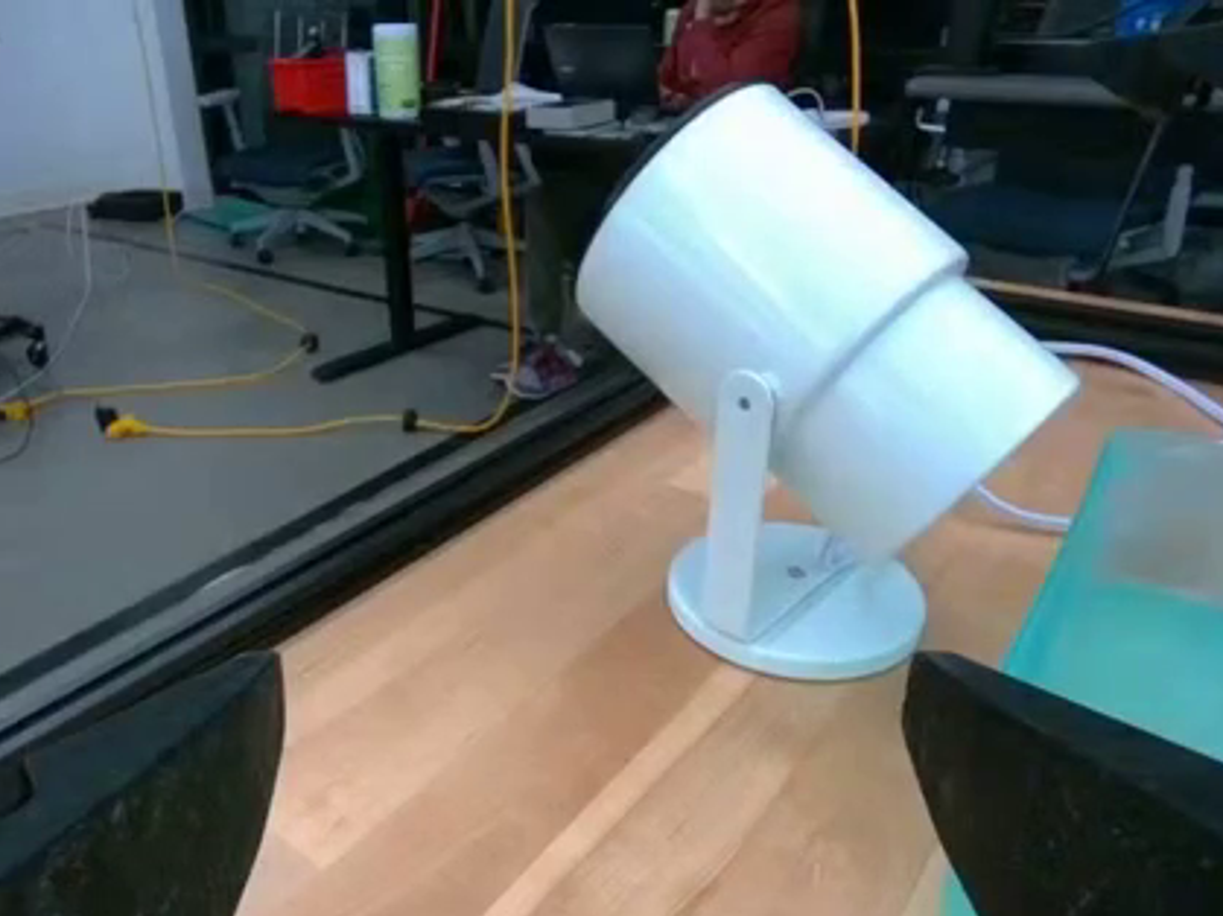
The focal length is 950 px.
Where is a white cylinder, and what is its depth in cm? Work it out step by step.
Location: (763, 266)
Edge pixels: (637, 169), (989, 472)
Size in pixels = √((989 - 637)² + (472 - 169)²) = 464 px
True size ≈ 14.9 cm
Distance from the camera = focal length · true size / size in pixels = 950 · 14.9 / 464 = 30.5 cm
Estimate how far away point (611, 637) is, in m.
0.40
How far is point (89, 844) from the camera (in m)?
0.07
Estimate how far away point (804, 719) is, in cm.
35.3
